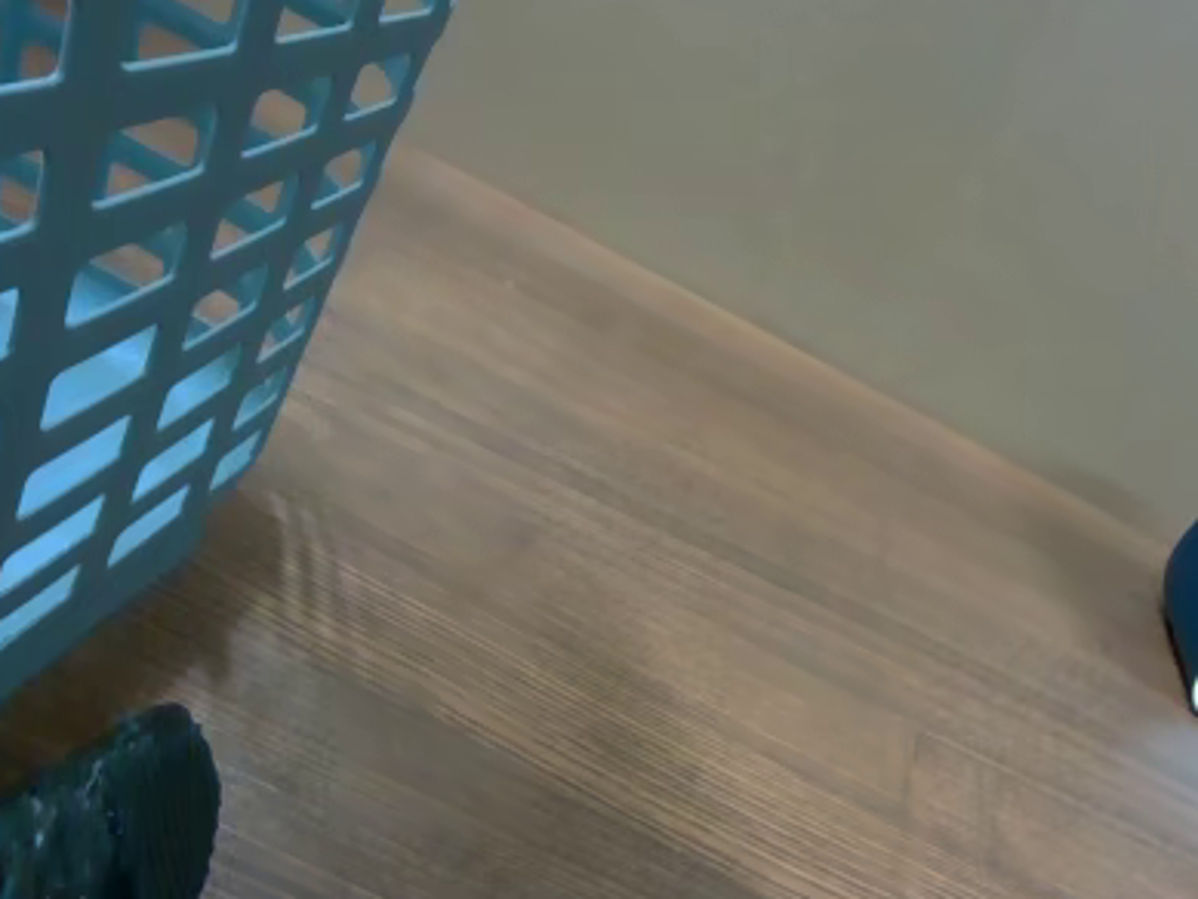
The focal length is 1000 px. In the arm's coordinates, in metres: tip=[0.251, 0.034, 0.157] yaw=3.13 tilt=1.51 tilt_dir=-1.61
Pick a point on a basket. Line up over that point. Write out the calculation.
Basket: at (90, 44)
Going straight down, the gripper lands: below the image
Offset right in the image ≈ -0.097 m
Offset up in the image ≈ 0.070 m
Image right, in the arm's axes = (cos(yaw), sin(yaw)) = (cos(3.13), sin(3.13)) = (-1.000, 0.012)
Image up, in the arm's axes = (-sin(yaw), cos(yaw)) = (-0.012, -1.000)
Move = offset right * image right + offset up * image up = -0.097 * (-1.000, 0.012) + 0.070 * (-0.012, -1.000) = (0.096, -0.071) m
Goal = tip + move = (0.251, 0.034) + (0.096, -0.071) = (0.347, -0.037) m
Distance to move = sqrt(0.096^2 + (-0.071)^2) = 0.119 m
Lined up to begin with (within 0.02 m)? 0.119 >= 0.02, so no
